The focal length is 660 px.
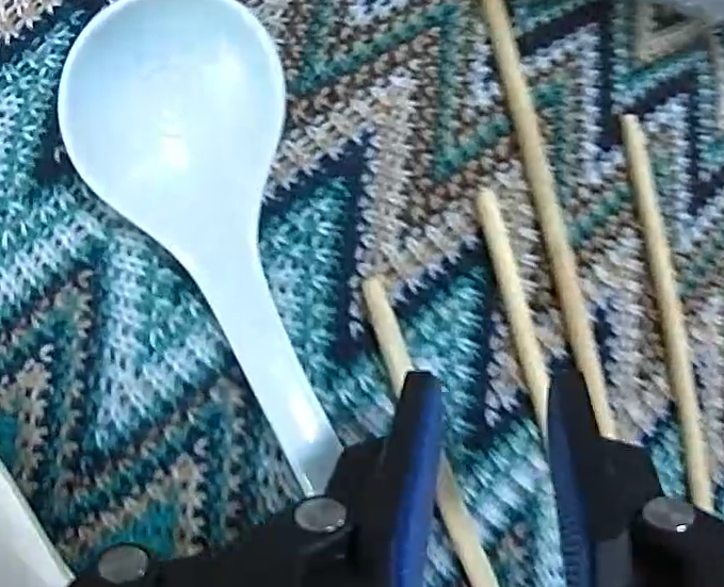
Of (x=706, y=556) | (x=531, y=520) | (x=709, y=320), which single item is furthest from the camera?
(x=709, y=320)

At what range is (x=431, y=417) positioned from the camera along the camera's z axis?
0.373 ft

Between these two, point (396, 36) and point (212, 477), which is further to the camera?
point (396, 36)

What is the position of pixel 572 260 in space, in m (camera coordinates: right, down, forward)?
(0.056, -0.008, 0.169)

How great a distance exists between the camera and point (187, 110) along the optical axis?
0.439 feet

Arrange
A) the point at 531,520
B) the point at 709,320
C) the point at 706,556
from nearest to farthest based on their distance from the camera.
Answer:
the point at 706,556 < the point at 531,520 < the point at 709,320

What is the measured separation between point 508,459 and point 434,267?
0.05 meters

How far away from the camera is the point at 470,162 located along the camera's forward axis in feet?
0.55

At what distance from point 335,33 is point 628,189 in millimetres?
98

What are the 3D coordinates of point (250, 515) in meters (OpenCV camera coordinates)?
(-0.026, 0.050, 0.140)

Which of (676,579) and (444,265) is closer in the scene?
(676,579)

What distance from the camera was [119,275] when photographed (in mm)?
139

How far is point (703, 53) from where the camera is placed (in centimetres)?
20.3

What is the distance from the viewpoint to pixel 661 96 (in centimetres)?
19.3

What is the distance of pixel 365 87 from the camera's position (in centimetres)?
16.2

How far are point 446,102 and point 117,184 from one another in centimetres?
8.8

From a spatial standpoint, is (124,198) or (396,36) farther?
(396,36)

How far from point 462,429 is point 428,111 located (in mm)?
82

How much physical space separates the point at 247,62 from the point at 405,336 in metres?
0.07

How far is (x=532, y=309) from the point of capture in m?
0.17

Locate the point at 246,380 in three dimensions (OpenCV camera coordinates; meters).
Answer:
(-0.026, 0.020, 0.145)

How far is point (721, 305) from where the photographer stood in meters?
0.19

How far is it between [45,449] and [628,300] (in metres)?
0.16
